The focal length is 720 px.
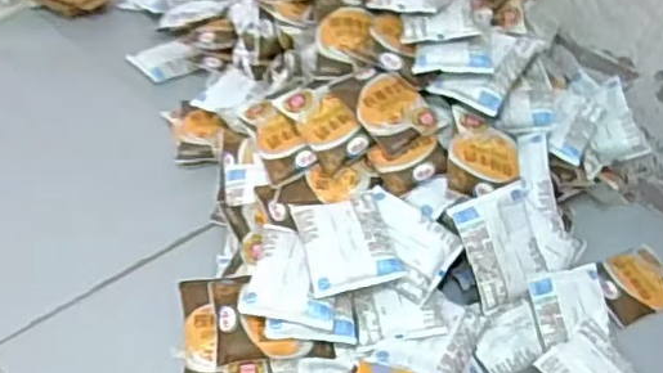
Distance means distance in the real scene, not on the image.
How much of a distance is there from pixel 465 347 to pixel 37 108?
786 millimetres

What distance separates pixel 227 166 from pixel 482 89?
33.6 centimetres

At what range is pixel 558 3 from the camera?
99.6 centimetres

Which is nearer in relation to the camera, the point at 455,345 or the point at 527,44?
the point at 455,345

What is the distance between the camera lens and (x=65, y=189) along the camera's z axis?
3.909ft

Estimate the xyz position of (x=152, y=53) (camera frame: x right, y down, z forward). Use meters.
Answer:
(-0.299, -0.224, 1.222)

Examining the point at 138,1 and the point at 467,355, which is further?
the point at 138,1

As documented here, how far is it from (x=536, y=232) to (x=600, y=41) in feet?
1.050

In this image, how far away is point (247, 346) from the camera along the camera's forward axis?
750 mm

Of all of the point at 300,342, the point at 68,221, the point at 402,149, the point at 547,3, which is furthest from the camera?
the point at 68,221

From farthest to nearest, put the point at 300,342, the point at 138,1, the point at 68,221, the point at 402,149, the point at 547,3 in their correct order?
the point at 138,1 → the point at 68,221 → the point at 547,3 → the point at 402,149 → the point at 300,342

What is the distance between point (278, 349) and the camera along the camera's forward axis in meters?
0.755

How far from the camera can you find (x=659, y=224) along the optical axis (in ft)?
3.278

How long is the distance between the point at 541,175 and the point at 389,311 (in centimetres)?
26.3

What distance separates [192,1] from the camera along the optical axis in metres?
1.247

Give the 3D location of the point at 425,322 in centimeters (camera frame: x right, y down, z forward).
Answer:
(10.0, 14.3, 76.1)

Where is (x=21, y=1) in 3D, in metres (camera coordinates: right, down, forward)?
(-0.546, -0.327, 1.293)

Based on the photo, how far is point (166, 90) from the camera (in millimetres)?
1192

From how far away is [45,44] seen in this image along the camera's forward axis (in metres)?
1.230

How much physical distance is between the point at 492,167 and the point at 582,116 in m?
0.190

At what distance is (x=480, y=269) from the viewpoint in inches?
31.41

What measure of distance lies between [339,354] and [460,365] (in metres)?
0.128

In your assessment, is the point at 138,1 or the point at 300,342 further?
the point at 138,1
